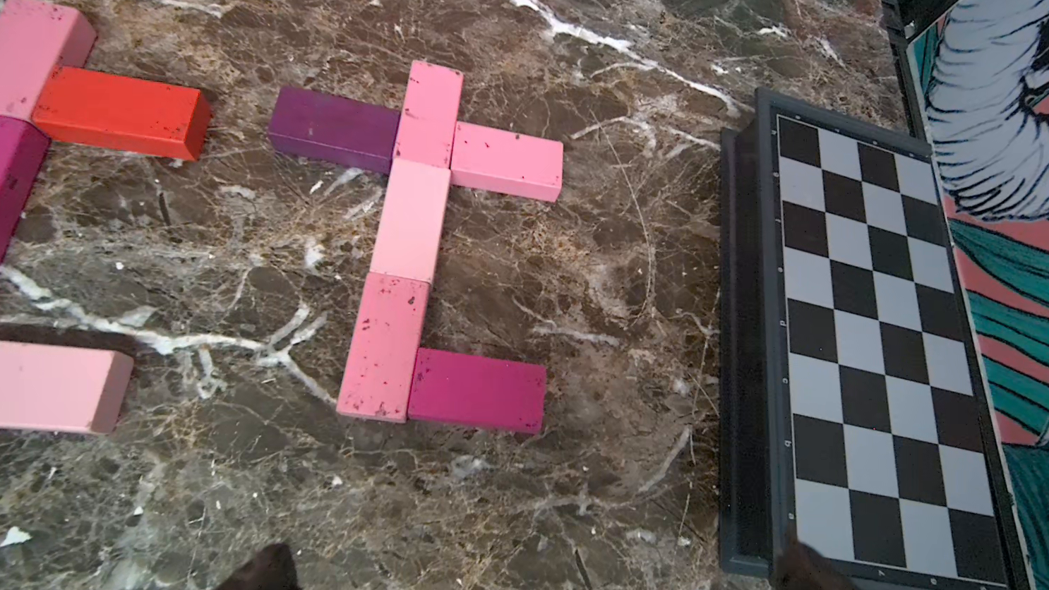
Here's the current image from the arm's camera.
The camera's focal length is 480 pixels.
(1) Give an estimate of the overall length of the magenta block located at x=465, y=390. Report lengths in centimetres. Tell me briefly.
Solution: The longest measurement of the magenta block located at x=465, y=390 is around 6.0cm.
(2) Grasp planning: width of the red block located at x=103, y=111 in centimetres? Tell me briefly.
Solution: A grasp on the red block located at x=103, y=111 requires a jaw opening of about 3.2cm.
